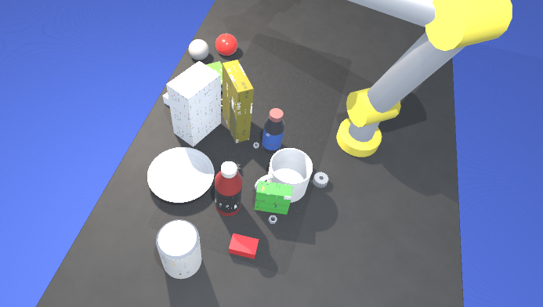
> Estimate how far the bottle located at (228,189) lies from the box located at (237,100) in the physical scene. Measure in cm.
Approx. 20 cm.
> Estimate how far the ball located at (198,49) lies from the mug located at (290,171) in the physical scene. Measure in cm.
Approx. 43 cm.
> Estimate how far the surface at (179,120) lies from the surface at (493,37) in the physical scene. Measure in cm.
Approx. 62 cm.
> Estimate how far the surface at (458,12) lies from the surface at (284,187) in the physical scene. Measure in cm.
Approx. 43 cm.
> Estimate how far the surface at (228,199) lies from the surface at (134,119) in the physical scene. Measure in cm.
Approx. 147 cm.
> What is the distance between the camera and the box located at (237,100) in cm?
Approx. 84 cm.
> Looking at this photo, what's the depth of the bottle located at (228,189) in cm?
Approx. 76 cm.
